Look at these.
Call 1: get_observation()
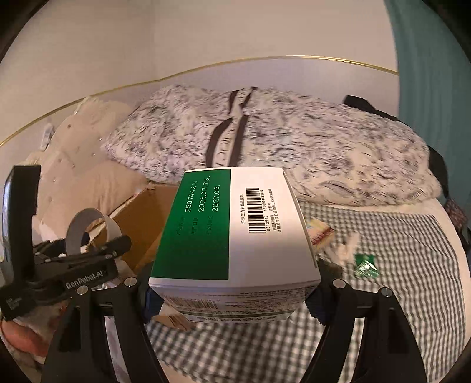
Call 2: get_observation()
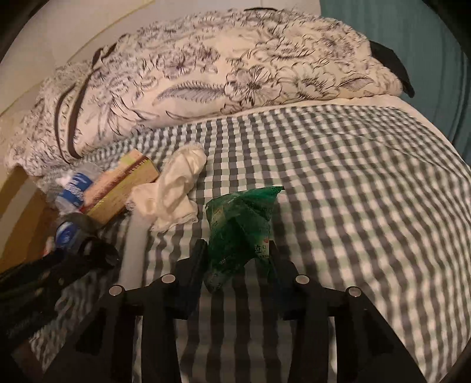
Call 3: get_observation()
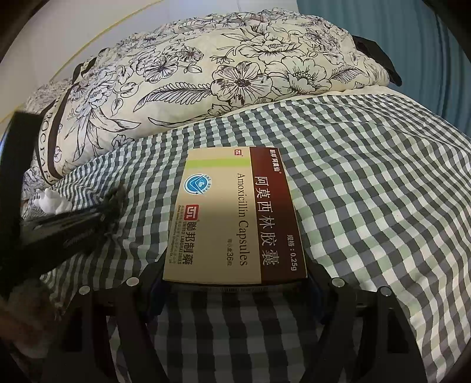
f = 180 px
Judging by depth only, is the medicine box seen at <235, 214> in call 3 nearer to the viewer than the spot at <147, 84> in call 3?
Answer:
Yes.
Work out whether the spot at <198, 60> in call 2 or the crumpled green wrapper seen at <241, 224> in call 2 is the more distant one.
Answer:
The spot at <198, 60> in call 2.
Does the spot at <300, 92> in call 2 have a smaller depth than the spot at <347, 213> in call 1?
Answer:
Yes.
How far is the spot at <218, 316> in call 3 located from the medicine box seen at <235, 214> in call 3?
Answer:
5.8 cm.
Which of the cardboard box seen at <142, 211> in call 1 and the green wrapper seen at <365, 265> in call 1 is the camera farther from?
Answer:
The cardboard box.
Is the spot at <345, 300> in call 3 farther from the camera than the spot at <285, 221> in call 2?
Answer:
No.
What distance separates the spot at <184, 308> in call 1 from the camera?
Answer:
8.7 cm.
